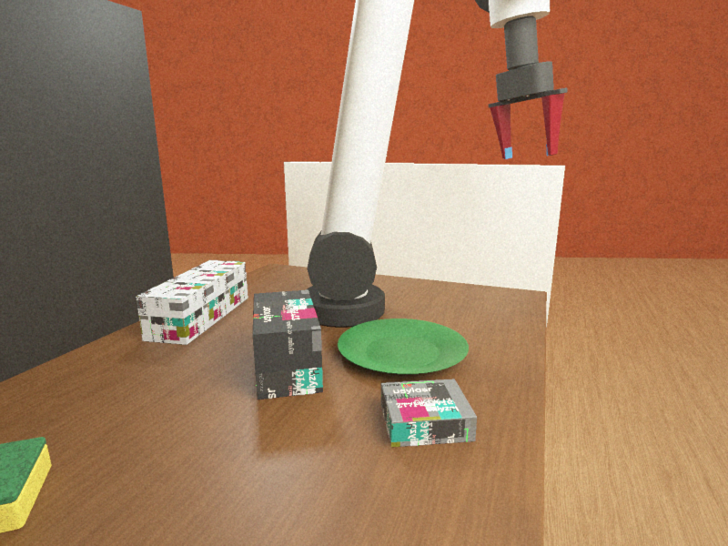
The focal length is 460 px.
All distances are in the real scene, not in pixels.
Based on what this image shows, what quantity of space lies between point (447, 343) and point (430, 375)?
0.075m

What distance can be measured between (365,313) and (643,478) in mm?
1280

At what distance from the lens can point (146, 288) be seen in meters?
1.109

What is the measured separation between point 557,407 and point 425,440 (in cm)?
161.0

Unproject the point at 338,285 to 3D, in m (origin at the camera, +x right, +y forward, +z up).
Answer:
(-0.037, 0.682, -0.018)

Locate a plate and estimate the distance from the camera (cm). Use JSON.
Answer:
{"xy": [403, 346], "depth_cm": 61.9}

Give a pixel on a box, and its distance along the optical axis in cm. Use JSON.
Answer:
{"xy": [191, 302], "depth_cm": 64.1}

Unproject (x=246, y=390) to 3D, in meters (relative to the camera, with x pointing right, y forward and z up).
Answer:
(-0.132, 0.518, -0.132)

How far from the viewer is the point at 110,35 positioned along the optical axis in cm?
95.8

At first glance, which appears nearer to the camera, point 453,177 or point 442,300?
point 442,300

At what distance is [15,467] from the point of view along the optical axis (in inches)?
13.92

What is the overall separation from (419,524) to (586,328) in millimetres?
2540

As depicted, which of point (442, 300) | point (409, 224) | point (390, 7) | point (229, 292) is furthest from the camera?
point (409, 224)

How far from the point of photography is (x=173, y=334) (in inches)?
24.95

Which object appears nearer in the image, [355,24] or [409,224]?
[355,24]

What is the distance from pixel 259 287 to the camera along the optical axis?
88.6cm

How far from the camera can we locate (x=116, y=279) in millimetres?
1027

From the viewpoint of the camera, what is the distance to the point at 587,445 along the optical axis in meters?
1.592

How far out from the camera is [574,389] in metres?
1.953
